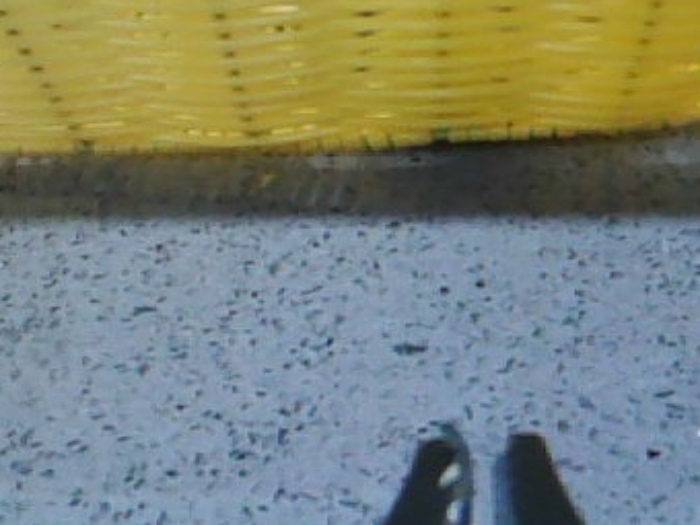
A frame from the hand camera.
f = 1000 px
Guess how far point [258, 13] is from the lens.
Answer:
Around 7.2 in.
Could you tell me how far apart point [680, 386] and point [396, 145] really are?
Answer:
Around 3.4 in.
How far away from the viewer does point [33, 27] sit?
Answer:
Around 7.6 in.
